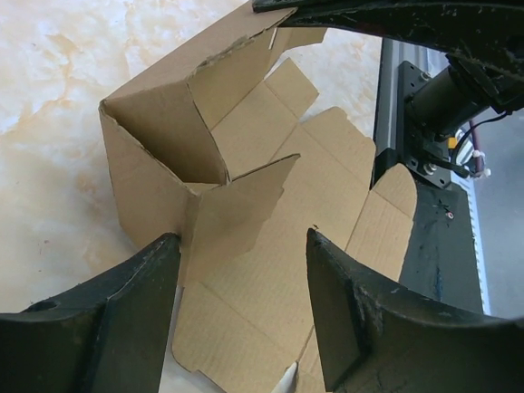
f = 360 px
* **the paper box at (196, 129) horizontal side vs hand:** left
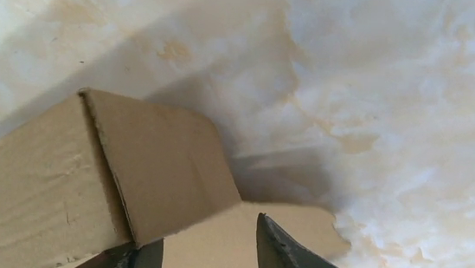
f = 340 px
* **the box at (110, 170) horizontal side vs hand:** left
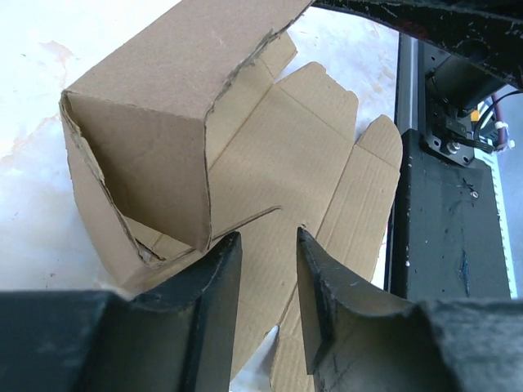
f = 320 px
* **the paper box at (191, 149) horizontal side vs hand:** left
